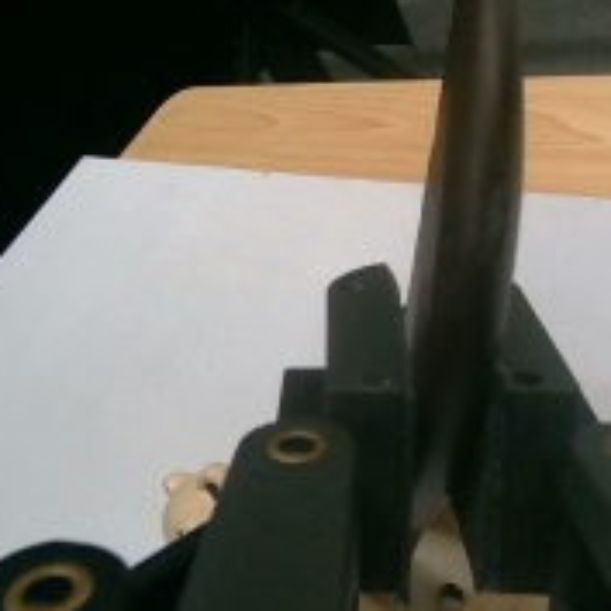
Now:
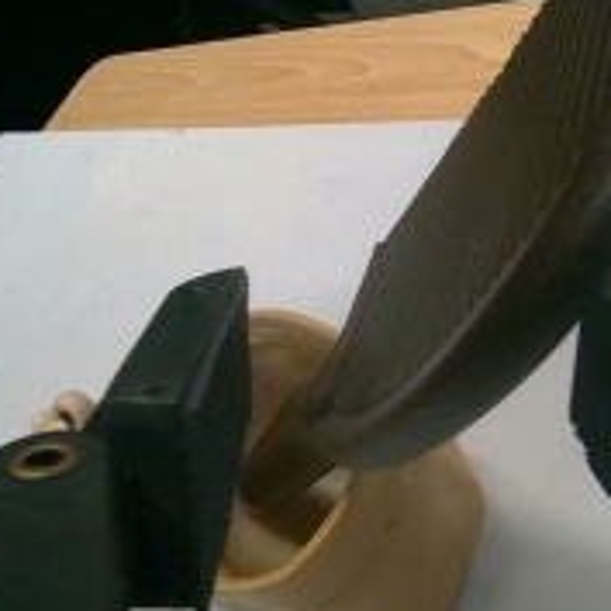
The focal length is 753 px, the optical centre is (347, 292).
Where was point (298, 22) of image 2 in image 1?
[361, 55]
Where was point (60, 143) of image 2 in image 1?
[142, 173]
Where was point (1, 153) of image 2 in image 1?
[82, 177]
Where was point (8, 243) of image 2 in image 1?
[89, 268]
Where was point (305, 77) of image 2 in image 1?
[390, 130]
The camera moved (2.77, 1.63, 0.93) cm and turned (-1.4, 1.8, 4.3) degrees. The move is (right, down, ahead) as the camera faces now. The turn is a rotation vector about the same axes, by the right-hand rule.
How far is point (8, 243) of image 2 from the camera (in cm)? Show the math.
Match in image 1: (89, 268)
Lens distortion: small
Without the rotation = (89, 268) rotated by (1.4, -1.8, -4.3) degrees = (60, 270)
Parallax in x = 60 − 8 = 52 px
Pixels from centre = 60 − 347 = -287 px
Depth = (focal length × move right − pixels from centre × move ahead) / parallax = (753 × 2.77 − (-287) × 0.93) / 52 = (2085.81 − (-266.91)) / 52 = 2352.72 / 52 = 45.2 cm
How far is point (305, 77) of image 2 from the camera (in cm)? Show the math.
Match in image 1: (390, 130)
Lens distortion: small
Without the rotation = (390, 130) rotated by (1.4, -1.8, -4.3) degrees = (353, 109)
Parallax in x = 353 − 305 = 48 px
Pixels from centre = 353 − 347 = 6 px
Depth = (focal length × move right − pixels from centre × move ahead) / parallax = (753 × 2.77 − 6 × 0.93) / 48 = (2085.81 − 5.58) / 48 = 2080.23 / 48 = 43.3 cm
